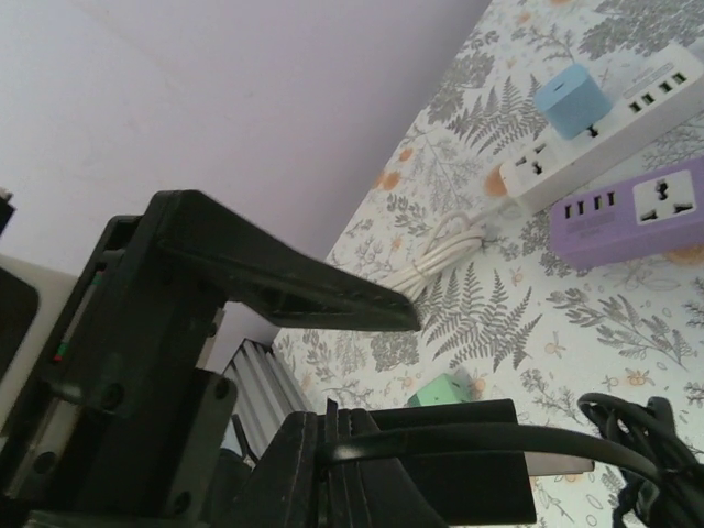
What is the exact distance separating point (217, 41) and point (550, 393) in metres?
0.515

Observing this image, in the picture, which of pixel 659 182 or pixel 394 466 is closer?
pixel 394 466

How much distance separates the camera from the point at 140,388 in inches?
5.43

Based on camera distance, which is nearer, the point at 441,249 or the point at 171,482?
the point at 171,482

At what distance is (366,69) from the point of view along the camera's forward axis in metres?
0.650

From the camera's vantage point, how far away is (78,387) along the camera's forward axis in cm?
12.0

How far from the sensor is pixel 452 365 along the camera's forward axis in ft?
1.432

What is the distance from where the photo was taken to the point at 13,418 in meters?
0.122

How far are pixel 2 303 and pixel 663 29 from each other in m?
0.519

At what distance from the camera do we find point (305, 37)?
1.965ft

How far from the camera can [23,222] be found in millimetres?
536

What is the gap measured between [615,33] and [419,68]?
27.8cm

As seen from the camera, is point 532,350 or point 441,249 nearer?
point 532,350

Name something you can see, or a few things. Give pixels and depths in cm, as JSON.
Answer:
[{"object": "white power strip", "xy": [614, 116], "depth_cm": 38.5}, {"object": "purple power strip", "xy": [690, 204], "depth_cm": 31.7}, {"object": "sky-blue adapter", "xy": [572, 94], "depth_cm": 37.4}]

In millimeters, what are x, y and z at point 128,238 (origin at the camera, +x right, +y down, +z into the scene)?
(-74, -9, 151)

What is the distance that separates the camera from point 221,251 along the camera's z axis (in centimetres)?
13.4

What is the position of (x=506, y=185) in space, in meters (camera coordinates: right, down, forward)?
(0.140, -0.071, 0.439)

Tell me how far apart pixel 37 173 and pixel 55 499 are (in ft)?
1.698
